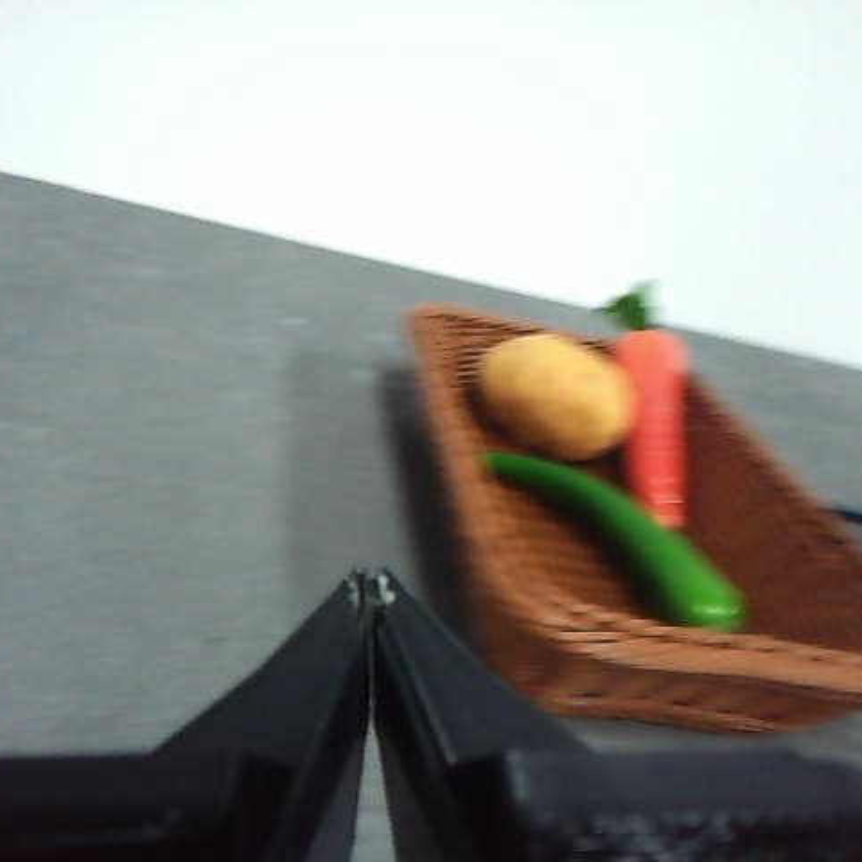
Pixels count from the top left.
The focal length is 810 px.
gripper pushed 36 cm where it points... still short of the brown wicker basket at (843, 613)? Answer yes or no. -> No.
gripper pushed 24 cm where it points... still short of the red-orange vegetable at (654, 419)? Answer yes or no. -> Yes.
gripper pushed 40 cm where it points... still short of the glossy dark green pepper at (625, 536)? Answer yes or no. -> No.
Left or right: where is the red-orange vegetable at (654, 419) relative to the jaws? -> It's right for the red-orange vegetable at (654, 419).
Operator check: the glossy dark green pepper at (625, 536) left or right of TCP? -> Right, no doubt.
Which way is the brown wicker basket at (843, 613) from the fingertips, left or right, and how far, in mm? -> Looks like 200 mm right.
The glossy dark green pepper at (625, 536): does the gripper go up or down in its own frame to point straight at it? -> The gripper should go down.
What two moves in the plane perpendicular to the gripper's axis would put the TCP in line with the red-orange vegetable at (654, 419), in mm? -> Go 159 mm right and 82 mm down.
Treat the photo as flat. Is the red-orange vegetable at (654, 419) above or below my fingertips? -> The red-orange vegetable at (654, 419) appears above the fingertips in the photo.
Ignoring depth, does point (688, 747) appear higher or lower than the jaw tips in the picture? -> In the picture, point (688, 747) appears lower than the jaw tips.
